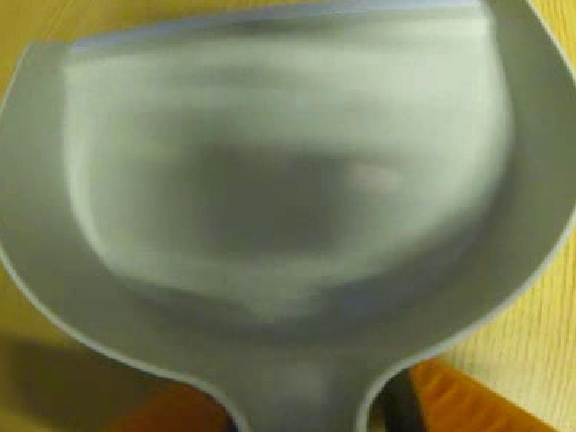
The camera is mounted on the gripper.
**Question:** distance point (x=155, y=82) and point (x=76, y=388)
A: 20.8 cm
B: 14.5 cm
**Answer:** B

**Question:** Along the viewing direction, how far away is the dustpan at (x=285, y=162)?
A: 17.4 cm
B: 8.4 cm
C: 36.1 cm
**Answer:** A

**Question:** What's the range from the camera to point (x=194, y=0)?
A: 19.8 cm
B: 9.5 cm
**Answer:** A

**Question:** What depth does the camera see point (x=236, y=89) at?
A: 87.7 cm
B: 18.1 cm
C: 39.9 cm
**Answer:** B

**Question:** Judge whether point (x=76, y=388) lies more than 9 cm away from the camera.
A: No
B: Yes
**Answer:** B

